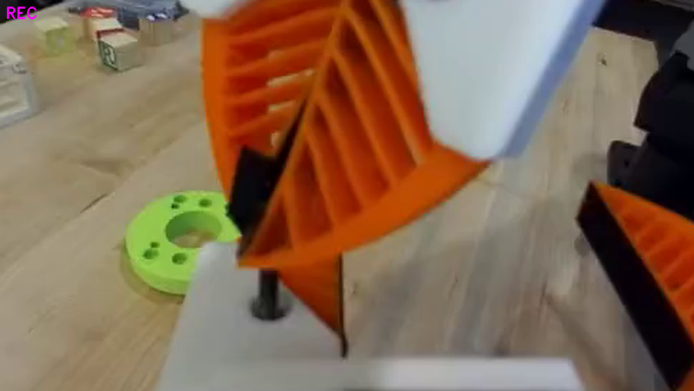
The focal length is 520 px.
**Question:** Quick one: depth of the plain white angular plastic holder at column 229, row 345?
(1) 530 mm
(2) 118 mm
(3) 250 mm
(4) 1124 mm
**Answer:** 2

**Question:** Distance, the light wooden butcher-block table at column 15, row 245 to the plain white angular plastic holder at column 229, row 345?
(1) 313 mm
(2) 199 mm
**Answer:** 1

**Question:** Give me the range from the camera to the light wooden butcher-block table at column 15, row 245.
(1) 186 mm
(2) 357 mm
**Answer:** 2

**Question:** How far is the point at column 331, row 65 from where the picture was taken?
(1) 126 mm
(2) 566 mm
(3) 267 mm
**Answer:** 1

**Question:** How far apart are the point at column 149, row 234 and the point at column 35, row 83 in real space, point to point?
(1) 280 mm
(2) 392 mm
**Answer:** 1

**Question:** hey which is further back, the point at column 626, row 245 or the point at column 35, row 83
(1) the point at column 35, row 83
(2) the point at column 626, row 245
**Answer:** 1

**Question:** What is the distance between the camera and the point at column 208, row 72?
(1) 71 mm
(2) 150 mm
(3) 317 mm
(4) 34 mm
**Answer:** 2

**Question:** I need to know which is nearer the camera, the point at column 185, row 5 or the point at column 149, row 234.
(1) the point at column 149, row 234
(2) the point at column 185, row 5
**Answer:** 2

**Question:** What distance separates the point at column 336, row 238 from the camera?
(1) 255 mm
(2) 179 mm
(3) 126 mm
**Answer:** 3

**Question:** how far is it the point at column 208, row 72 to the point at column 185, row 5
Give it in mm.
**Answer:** 19 mm

